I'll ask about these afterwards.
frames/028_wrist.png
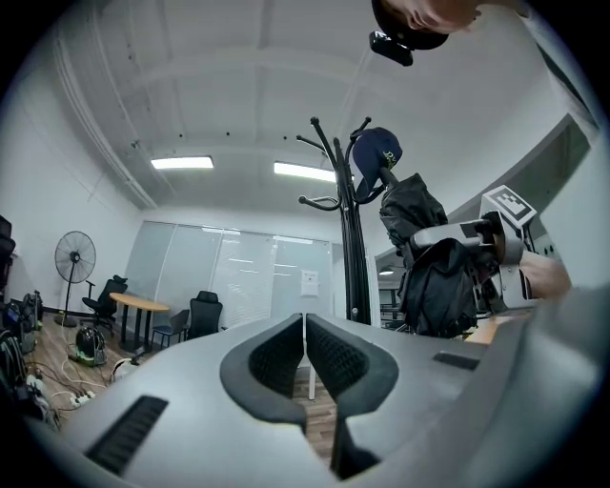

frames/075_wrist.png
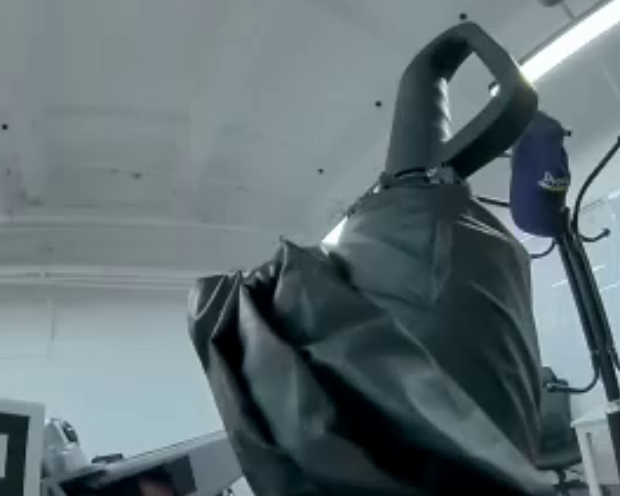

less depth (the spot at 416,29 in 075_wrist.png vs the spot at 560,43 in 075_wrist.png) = The spot at 560,43 in 075_wrist.png.
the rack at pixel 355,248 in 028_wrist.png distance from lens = 0.34 metres.
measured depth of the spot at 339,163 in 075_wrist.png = 4.16 metres.
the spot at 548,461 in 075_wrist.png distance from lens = 2.14 metres.
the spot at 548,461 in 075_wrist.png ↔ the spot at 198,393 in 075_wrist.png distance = 3.47 metres.
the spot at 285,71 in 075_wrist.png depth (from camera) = 3.08 metres.
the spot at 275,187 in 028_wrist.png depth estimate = 3.10 metres.
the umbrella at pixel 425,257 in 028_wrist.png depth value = 0.13 metres.
